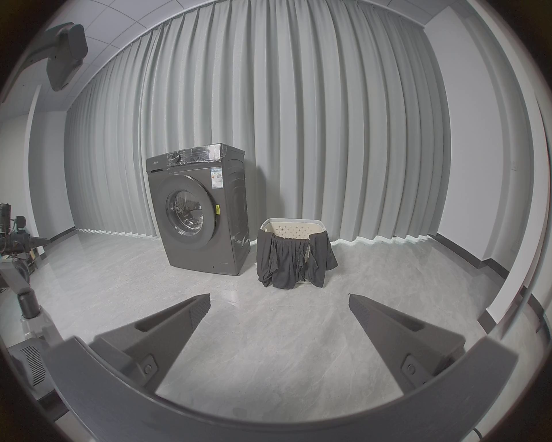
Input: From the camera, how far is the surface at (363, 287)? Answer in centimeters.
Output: Approximately 84.0 cm.
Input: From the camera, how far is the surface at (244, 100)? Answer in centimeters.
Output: Approximately 104.3 cm.
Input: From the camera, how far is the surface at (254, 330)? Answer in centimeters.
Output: Approximately 61.3 cm.
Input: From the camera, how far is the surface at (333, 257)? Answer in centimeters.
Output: Approximately 81.1 cm.
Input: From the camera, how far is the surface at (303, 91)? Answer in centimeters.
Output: Approximately 103.9 cm.
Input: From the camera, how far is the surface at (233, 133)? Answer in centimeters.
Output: Approximately 119.0 cm.
